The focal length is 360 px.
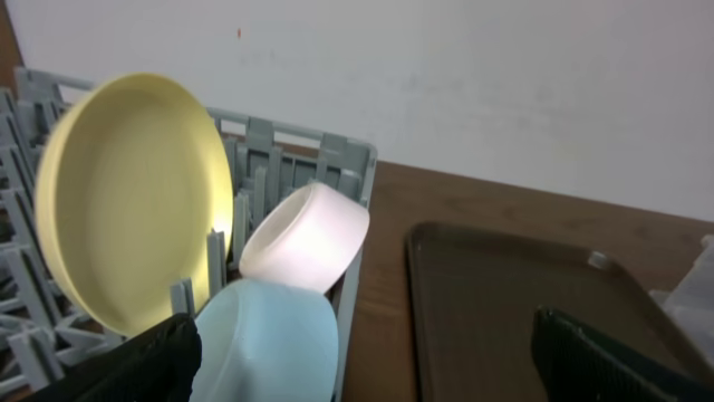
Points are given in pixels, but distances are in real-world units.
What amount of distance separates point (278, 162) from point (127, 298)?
241 millimetres

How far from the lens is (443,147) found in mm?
636

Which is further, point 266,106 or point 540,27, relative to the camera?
point 266,106

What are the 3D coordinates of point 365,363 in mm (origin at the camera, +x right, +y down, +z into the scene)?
(5, 140, 314)

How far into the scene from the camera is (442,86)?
57.8 centimetres

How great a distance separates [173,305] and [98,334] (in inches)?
3.87

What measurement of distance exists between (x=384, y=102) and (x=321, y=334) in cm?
47.4

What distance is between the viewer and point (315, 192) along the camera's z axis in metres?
0.28

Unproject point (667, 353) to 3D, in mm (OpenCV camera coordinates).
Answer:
(330, 163, 384)

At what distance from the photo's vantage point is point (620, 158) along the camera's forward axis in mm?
626

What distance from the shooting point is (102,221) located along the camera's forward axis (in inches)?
9.37

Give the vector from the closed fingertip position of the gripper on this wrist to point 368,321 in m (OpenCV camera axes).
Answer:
(0.009, 0.082, 0.257)

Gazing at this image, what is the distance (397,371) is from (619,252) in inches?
16.87

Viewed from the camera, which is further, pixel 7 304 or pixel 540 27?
pixel 540 27

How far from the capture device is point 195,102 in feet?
0.97

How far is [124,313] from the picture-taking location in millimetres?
242

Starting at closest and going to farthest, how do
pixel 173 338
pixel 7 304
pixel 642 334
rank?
pixel 173 338
pixel 7 304
pixel 642 334

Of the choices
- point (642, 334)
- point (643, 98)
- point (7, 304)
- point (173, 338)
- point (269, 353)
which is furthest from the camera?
point (643, 98)

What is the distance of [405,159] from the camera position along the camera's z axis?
0.65 metres

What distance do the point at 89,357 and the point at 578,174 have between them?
728mm

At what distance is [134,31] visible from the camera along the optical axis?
22.07 inches

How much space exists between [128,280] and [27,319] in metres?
0.10

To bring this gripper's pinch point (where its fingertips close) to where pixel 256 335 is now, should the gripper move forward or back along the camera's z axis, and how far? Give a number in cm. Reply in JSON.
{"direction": "forward", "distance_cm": 7.4}

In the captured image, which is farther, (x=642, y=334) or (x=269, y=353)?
(x=642, y=334)

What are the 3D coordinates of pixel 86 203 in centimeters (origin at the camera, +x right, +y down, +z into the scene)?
(-17.1, 0.1, 22.4)

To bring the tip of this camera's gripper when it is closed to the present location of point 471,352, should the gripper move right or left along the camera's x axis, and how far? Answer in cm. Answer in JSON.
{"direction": "right", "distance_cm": 10.6}

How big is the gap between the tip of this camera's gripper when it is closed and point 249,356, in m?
0.09
